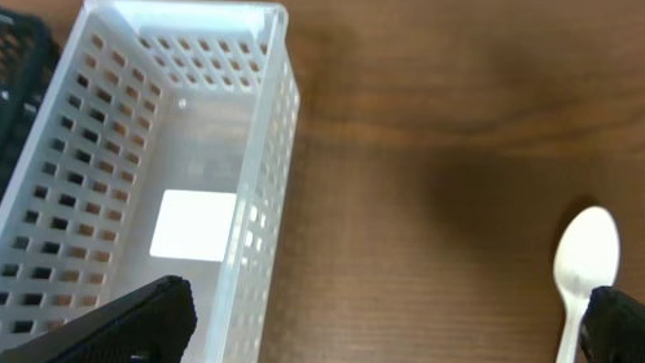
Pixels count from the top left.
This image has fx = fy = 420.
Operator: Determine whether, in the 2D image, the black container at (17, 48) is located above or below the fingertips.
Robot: above
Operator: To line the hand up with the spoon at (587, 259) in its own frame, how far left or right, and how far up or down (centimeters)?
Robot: 12.5 cm right / 9.3 cm down
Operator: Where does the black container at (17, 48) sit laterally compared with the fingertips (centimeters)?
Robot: 23.3 cm left
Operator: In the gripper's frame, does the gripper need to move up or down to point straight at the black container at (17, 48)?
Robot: up
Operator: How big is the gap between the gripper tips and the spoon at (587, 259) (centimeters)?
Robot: 21.1 cm
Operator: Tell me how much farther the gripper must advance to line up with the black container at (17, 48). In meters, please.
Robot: 0.194 m
